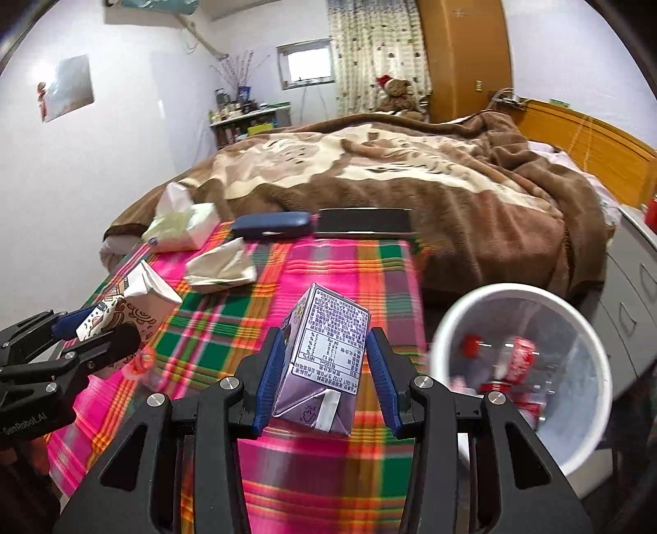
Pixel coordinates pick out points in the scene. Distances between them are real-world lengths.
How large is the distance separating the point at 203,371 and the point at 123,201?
1585 millimetres

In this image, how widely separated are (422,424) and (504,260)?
591 mm

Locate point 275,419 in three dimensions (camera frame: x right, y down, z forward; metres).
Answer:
(-0.019, 0.061, 0.092)

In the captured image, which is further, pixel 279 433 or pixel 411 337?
pixel 411 337

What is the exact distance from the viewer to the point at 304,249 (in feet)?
1.18

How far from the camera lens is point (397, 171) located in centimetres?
67.1

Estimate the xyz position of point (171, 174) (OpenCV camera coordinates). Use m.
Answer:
(-1.160, -0.756, 1.599)

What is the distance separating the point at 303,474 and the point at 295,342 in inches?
5.00

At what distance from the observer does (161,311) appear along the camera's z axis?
0.12 m

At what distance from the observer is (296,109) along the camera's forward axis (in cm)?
219.8

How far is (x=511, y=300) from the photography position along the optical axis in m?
0.25

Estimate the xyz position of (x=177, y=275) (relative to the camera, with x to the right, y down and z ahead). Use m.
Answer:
(-0.231, 0.005, 0.359)

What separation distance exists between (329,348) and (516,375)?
0.836 feet

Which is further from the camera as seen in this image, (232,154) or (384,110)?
(384,110)

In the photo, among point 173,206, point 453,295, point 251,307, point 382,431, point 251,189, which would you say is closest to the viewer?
point 382,431

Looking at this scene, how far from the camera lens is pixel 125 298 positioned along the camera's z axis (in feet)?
0.33

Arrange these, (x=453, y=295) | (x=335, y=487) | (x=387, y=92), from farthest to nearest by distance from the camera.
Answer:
(x=387, y=92)
(x=453, y=295)
(x=335, y=487)

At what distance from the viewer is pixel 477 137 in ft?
3.54

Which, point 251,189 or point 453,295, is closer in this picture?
point 453,295

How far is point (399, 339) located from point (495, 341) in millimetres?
154

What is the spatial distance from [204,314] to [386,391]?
27.0 centimetres

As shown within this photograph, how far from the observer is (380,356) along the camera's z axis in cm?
9.3

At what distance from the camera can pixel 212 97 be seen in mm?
1899
